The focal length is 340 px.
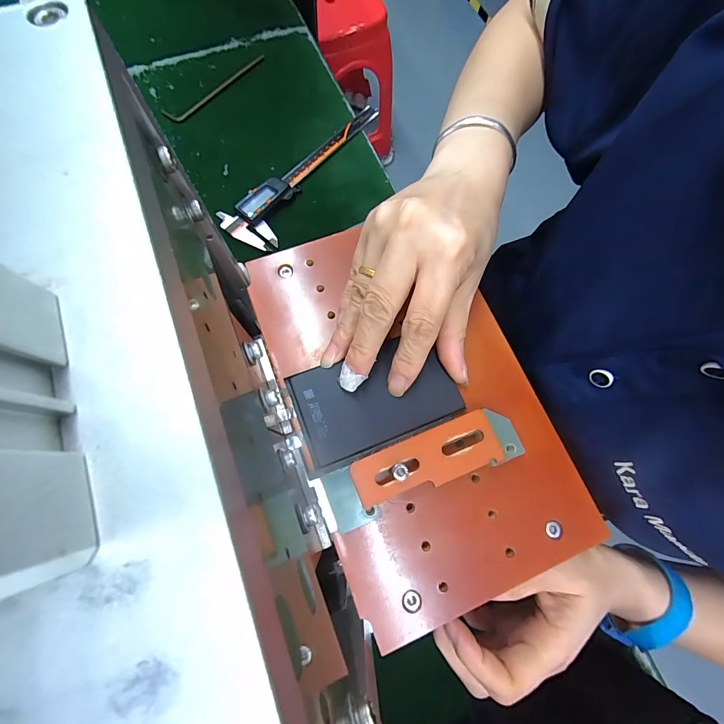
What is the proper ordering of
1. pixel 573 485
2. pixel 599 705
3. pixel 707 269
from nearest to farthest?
pixel 707 269, pixel 573 485, pixel 599 705

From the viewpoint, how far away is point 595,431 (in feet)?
0.666

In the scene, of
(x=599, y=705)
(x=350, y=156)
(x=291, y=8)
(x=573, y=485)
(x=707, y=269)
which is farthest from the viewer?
(x=291, y=8)

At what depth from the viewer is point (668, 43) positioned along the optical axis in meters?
0.165

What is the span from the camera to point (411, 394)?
19.4 centimetres

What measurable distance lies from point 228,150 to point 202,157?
0.098 feet

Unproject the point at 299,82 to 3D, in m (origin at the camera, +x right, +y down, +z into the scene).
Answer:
(-0.078, -0.351, 0.427)

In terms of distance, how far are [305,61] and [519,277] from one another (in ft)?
1.263

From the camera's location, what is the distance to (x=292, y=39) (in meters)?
0.445

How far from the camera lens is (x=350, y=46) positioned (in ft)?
3.052

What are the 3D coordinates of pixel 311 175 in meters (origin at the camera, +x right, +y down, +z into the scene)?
(-0.056, -0.206, 0.376)

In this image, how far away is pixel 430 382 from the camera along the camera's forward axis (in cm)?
19.6

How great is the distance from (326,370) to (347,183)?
0.918 ft

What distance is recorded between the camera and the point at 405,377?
185 mm

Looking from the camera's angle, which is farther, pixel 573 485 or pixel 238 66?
pixel 238 66

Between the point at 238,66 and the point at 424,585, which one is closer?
the point at 424,585

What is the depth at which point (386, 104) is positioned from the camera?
111.4 cm

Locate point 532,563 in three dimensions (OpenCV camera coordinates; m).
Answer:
(0.089, 0.105, 0.178)

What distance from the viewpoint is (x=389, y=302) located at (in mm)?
169

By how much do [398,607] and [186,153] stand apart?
0.473 meters

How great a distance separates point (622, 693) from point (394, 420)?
22.8 cm

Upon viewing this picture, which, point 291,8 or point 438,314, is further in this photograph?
point 291,8

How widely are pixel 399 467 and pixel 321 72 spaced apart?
1.603 ft
